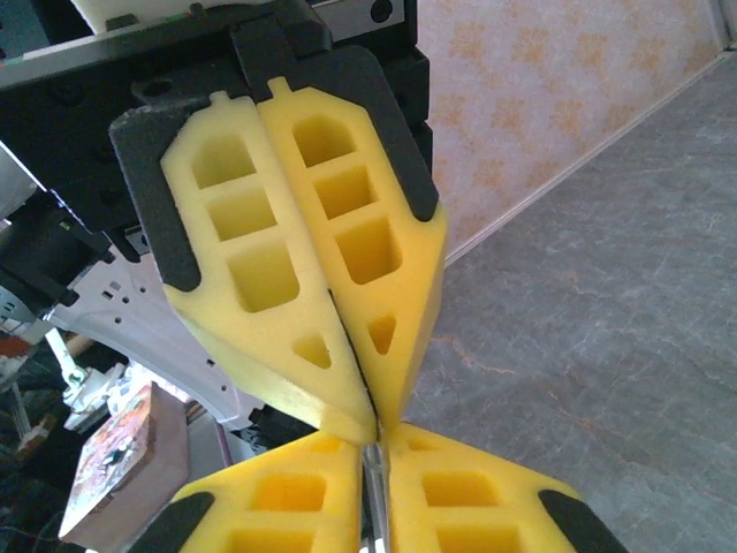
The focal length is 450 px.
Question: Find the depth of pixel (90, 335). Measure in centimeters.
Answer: 37.3 centimeters

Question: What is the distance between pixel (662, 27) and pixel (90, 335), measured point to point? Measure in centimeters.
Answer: 82.7 centimeters

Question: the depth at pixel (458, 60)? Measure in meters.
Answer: 0.637 meters

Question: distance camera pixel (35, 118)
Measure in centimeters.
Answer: 9.0 centimeters

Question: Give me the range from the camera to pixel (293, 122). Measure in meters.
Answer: 0.084 meters

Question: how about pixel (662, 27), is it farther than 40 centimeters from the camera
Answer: yep

